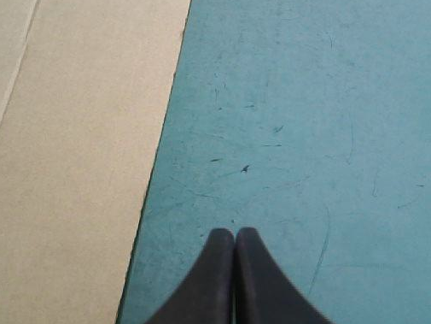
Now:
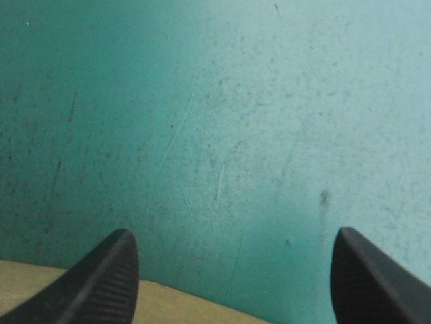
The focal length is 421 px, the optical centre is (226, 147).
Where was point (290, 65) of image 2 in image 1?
out of view
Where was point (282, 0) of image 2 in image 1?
out of view
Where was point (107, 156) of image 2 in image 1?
out of view
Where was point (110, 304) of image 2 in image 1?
on the gripper
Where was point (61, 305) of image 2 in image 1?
on the gripper
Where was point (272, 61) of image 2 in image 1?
out of view
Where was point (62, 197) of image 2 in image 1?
out of view
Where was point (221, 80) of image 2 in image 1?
out of view
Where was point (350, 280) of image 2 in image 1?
on the gripper
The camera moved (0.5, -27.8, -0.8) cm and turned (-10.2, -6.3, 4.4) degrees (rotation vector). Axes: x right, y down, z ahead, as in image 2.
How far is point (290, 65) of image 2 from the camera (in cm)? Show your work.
Match in image 1: out of view, so can't triangulate
Depth ~ 30.3 cm
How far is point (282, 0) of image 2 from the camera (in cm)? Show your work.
Match in image 1: out of view, so can't triangulate
Depth ~ 31.2 cm
